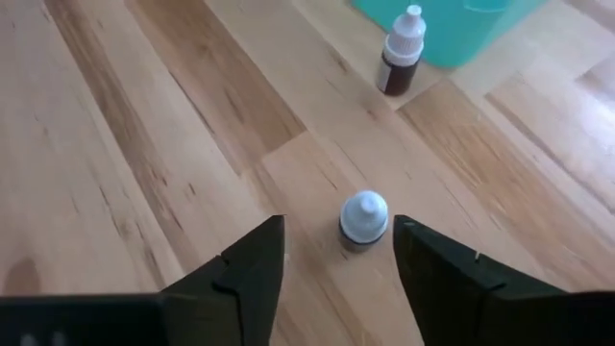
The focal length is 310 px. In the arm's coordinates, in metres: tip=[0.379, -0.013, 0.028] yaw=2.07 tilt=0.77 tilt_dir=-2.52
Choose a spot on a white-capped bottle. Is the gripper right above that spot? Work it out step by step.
White-capped bottle: pixel (402, 51)
Going straight down, the gripper lands at: (343, 229)
Offset right in the picture ≈ 0.030 m
Offset up in the picture ≈ 0.082 m
Picture right, in the arm's axes = (cos(yaw), sin(yaw)) = (cos(2.07), sin(2.07)) = (-0.479, 0.878)
Picture up, in the arm's axes = (-sin(yaw), cos(yaw)) = (-0.878, -0.479)
Move = offset right * picture right + offset up * picture up = 0.030 * (-0.479, 0.878) + 0.082 * (-0.878, -0.479) = (-0.086, -0.013) m
Goal = tip + move = (0.379, -0.013) + (-0.086, -0.013) = (0.293, -0.026) m
Length of the move = sqrt((-0.086)^2 + (-0.013)^2) = 0.087 m
Lined up (within 0.02 m)? 0.087 >= 0.02, so no
